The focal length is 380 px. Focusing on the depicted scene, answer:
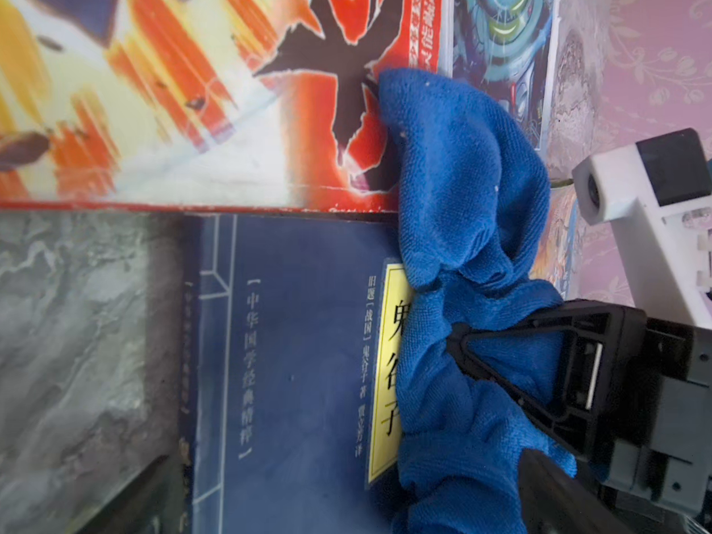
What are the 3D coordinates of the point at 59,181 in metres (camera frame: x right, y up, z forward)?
(-0.053, 0.014, 0.068)

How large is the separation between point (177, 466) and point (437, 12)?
17.4 centimetres

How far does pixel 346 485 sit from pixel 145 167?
12.8cm

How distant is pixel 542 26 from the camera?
0.924 ft

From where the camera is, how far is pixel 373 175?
138mm

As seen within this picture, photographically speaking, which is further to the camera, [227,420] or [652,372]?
[652,372]

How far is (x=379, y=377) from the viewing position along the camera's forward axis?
0.160 metres

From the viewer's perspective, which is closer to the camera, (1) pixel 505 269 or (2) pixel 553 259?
(1) pixel 505 269

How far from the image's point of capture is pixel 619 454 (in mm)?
162

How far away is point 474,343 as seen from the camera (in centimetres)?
19.2

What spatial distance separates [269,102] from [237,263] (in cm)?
4.0

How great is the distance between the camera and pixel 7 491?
80 millimetres

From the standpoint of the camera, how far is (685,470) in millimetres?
152

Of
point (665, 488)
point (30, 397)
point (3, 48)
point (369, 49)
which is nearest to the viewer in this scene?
point (3, 48)

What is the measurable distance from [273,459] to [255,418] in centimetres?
1.6

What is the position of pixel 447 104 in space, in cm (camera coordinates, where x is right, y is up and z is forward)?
(3.5, 5.9, 14.6)

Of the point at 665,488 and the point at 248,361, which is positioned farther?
the point at 665,488

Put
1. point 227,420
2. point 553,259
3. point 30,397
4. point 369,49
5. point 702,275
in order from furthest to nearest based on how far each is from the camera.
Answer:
point 553,259 → point 702,275 → point 369,49 → point 227,420 → point 30,397

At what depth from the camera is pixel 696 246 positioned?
181 mm

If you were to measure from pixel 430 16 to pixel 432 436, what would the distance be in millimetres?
168

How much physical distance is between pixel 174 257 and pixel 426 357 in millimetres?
119

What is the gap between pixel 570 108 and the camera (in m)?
0.416

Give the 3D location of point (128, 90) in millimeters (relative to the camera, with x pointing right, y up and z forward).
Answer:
(-45, 33, 74)
